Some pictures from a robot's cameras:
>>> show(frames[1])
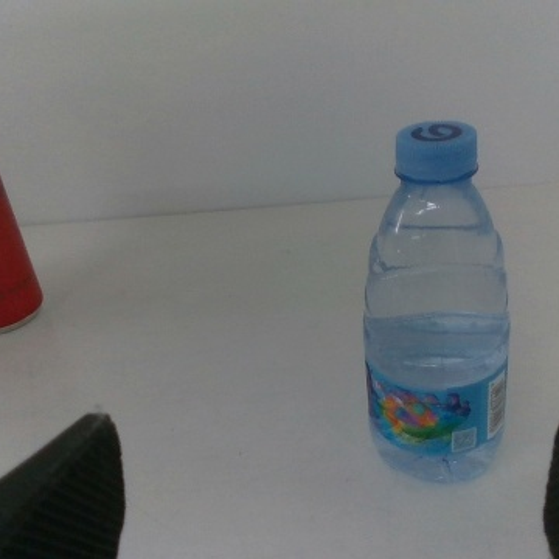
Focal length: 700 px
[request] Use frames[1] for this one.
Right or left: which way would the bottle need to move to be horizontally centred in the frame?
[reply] Left
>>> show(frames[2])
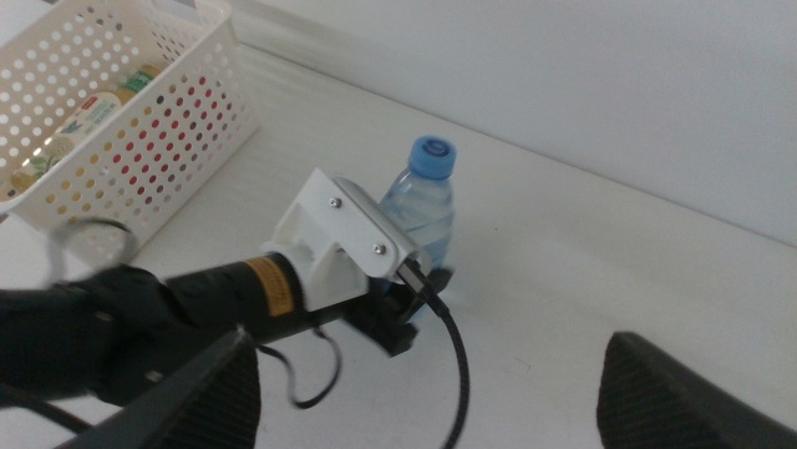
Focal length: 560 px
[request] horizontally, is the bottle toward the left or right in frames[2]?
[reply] Left
